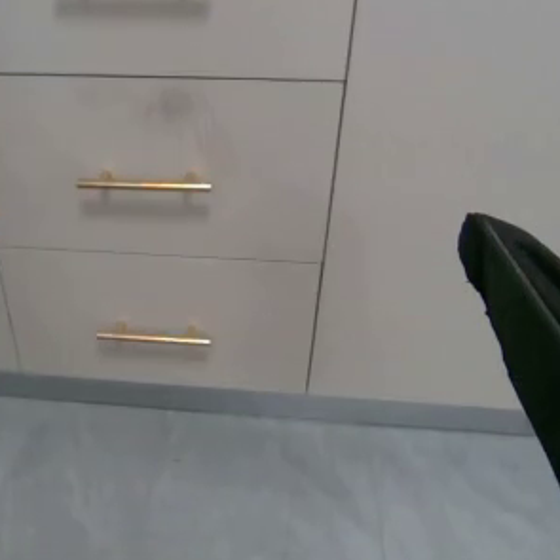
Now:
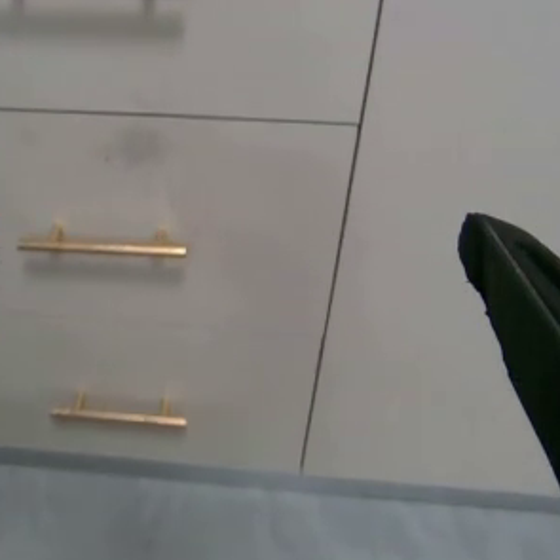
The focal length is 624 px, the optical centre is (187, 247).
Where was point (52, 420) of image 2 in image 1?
[97, 343]
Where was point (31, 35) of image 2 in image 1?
[94, 14]
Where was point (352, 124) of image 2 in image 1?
[338, 81]
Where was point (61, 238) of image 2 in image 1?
[110, 179]
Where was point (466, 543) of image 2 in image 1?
[449, 452]
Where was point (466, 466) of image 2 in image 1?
[447, 383]
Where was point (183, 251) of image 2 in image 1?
[208, 186]
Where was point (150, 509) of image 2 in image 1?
[179, 429]
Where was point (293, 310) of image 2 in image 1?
[296, 239]
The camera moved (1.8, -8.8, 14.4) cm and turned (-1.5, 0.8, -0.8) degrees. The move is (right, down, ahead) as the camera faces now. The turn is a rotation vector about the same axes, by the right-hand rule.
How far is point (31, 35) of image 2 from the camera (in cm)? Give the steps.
Match in image 1: (94, 14)
Lens distortion: small
Without the rotation = (94, 14) rotated by (1.5, -0.8, 0.8) degrees = (87, -7)
Parallax in x = 87 - 31 = 56 px
Pixels from centre = 87 - 187 = -100 px
Depth = (focal length * move right - pixels from centre * move ahead) / parallax = (624 * 1.8 - (-100) * 14.4) / 56 = (1123.2 - (-1440)) / 56 = 2563.2 / 56 = 45.8 cm
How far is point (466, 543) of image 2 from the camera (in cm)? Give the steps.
Match in image 1: (449, 452)
Lens distortion: small
Without the rotation = (449, 452) rotated by (1.5, -0.8, 0.8) degrees = (434, 436)
Parallax in y = 436 - 543 = -107 px
Pixels from centre = 436 - 247 = 189 px
Depth = (focal length * move down - pixels from centre * move ahead) / parallax = (624 * (-8.8) - 189 * 14.4) / (-107) = (-5491.2 - 2721.6) / (-107) = -8212.8 / (-107) = 76.8 cm
